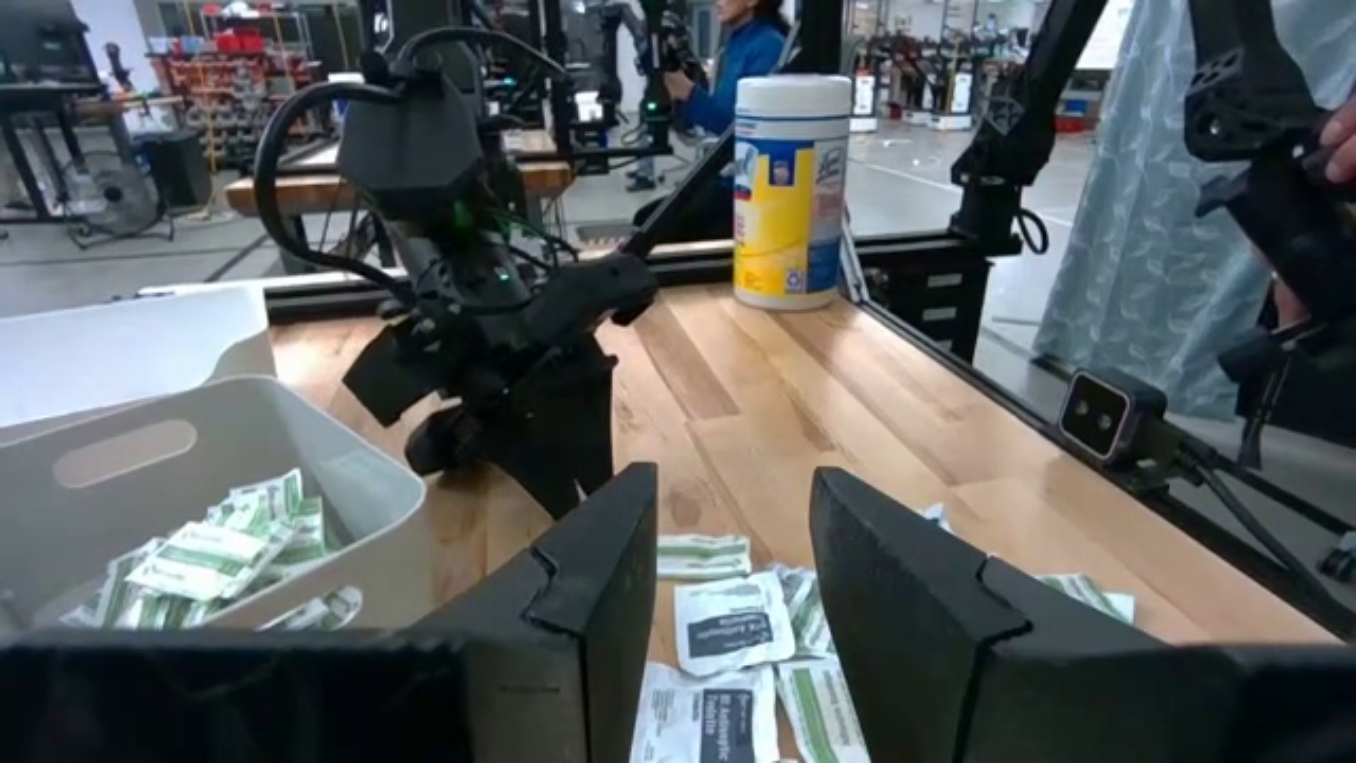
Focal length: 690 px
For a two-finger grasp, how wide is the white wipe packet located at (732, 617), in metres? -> 0.048 metres, roughly.
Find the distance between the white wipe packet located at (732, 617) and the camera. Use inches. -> Close to 11.7 inches.
